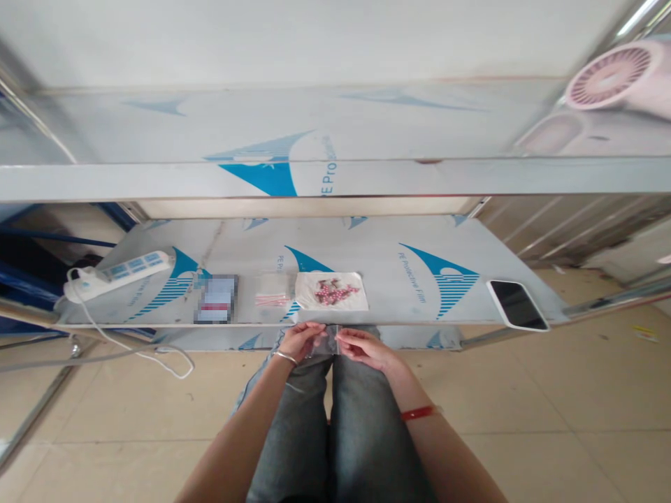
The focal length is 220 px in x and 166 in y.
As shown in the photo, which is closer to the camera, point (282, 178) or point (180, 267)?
point (282, 178)

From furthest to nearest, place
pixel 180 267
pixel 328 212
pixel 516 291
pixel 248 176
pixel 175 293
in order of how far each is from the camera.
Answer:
pixel 328 212 > pixel 516 291 > pixel 180 267 > pixel 175 293 > pixel 248 176

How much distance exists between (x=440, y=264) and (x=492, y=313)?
0.606ft

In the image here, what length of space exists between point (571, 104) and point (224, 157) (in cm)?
38.6

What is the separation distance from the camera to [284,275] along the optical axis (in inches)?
23.02

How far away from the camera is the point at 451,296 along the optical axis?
1.924ft

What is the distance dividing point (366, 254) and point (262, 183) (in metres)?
0.550

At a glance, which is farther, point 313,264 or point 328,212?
point 328,212

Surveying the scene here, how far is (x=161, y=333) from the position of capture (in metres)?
0.774

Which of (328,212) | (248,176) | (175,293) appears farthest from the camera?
(328,212)

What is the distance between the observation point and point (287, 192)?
0.162 meters

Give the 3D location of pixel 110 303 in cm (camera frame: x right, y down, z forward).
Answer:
(-55.3, 17.0, 46.2)

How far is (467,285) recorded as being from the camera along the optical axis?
622mm

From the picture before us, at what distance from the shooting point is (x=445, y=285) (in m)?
0.616

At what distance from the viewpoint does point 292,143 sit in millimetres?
169

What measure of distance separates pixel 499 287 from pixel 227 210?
83.0 centimetres

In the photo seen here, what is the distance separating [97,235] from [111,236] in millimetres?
50

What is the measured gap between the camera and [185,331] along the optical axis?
2.524 ft

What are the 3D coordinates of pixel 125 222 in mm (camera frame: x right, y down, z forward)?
(-748, -139, 680)

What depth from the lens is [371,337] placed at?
0.450m

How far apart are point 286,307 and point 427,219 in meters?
0.634

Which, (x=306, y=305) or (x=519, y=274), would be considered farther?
(x=519, y=274)

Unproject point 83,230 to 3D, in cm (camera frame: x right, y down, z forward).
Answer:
(-98.5, -11.1, 71.8)
